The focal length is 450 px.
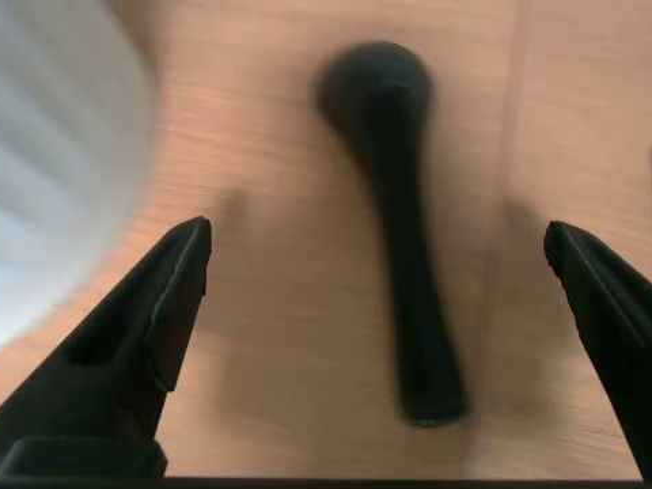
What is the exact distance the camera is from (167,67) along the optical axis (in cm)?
19.4

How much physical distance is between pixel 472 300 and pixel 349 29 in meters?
0.131

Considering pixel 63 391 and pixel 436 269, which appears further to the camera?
pixel 436 269

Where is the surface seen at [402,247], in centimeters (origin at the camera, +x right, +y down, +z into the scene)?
(2.7, 0.1, 15.2)

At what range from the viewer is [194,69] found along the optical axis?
193mm

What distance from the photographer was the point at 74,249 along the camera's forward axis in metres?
0.171

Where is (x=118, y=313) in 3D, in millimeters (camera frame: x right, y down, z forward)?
(-43, 14, 95)

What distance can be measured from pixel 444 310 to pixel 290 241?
0.195 ft

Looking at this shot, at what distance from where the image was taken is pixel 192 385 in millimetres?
151

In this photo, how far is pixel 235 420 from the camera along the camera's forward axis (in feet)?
0.486

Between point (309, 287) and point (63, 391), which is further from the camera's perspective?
point (309, 287)

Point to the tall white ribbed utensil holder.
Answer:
[10,177]

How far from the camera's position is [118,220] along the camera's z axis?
0.566 ft

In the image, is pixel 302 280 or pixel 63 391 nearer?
pixel 63 391

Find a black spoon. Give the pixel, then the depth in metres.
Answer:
(394, 258), 0.152 metres

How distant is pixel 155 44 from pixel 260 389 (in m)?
0.153

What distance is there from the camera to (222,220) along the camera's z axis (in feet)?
0.545

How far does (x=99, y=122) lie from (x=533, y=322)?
17.8 centimetres

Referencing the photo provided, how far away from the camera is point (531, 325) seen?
0.492 feet
